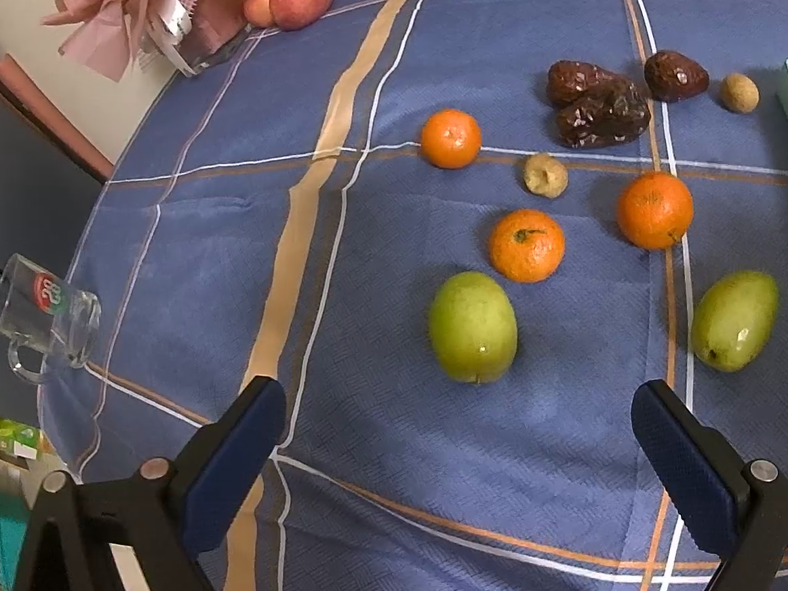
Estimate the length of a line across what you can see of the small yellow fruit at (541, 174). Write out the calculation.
Physical span ~ 2.4 cm
Opposite edges: (523, 169), (567, 181)
Span in the image = sqrt((567 - 523)**2 + (181 - 169)**2) = 46 px
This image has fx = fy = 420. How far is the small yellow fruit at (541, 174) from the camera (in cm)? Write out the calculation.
Depth = focal length * physical span / span in the image = 420 * 2.4 / 46 = 21.9 cm
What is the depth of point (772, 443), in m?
0.135
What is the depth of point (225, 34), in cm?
42.9
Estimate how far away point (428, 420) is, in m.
0.187
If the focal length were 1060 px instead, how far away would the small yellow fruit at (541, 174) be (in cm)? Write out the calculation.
Depth = focal length * physical span / span in the image = 1060 * 2.4 / 46 = 55.3 cm
